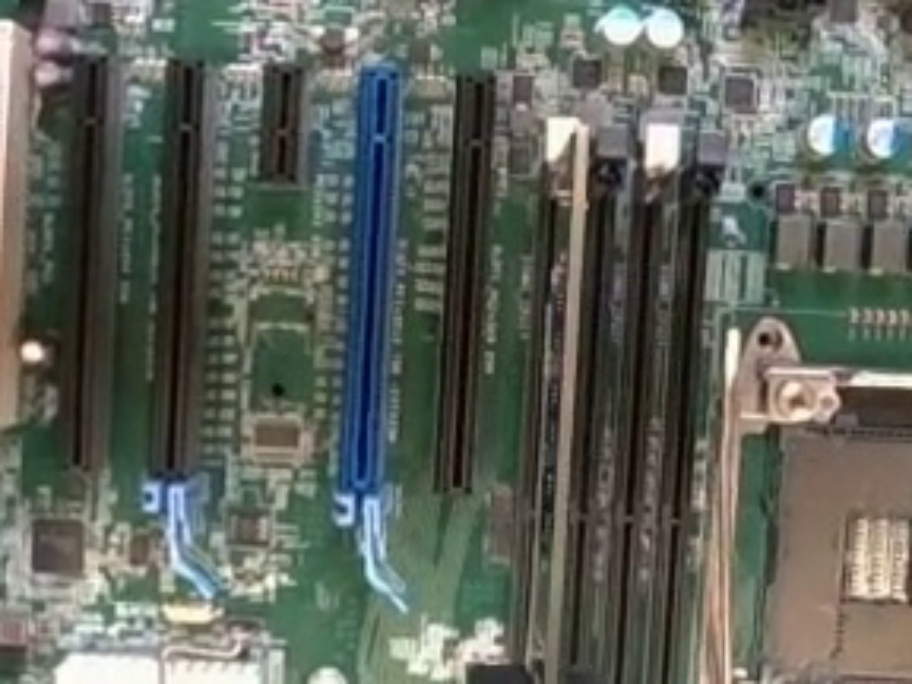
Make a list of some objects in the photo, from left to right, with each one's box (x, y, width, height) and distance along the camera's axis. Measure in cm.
- black memory slot: [60, 57, 64, 415]; 26.1 cm
- black memory slot: [152, 60, 63, 418]; 26.3 cm
- black expansion slot: [256, 63, 51, 124]; 26.2 cm
- blue expansion slot: [332, 63, 73, 548]; 26.6 cm
- black memory slot: [434, 73, 63, 421]; 26.5 cm
- black memory slot: [513, 168, 54, 478]; 27.2 cm
- black memory slot: [554, 130, 73, 548]; 27.6 cm

